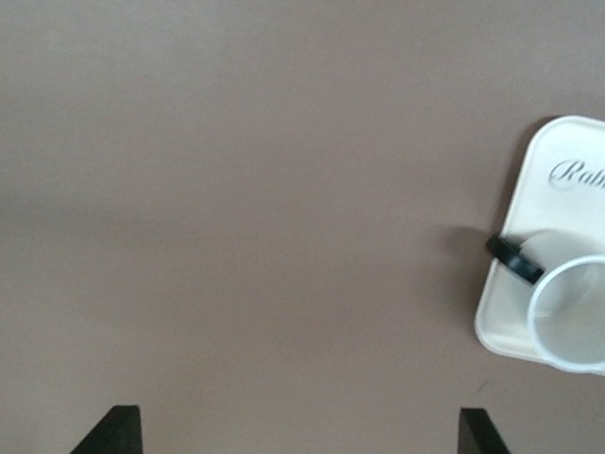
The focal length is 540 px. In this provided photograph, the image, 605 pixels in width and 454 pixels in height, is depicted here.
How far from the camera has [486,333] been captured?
1.596 feet

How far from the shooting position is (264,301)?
1.662ft

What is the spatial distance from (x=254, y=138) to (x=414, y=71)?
0.146 metres

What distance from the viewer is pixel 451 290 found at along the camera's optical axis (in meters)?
0.491

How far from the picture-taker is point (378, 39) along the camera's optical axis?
439 millimetres

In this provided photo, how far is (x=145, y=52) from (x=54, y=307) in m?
0.255

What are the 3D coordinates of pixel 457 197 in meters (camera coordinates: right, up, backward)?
(0.137, 0.026, -0.468)

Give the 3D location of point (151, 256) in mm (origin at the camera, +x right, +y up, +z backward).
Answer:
(-138, -27, -503)

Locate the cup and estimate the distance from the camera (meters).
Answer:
[589,310], 0.464 meters

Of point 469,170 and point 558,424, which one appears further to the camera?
point 558,424

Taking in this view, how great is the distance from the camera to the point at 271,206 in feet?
1.583

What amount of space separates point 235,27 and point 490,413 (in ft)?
1.413

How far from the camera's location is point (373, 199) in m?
0.474

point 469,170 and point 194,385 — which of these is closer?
point 469,170

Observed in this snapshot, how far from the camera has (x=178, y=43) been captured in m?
0.452

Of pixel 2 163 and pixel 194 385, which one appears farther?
pixel 194 385

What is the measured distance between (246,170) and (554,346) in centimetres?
30.0

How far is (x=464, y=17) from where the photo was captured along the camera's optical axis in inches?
16.91
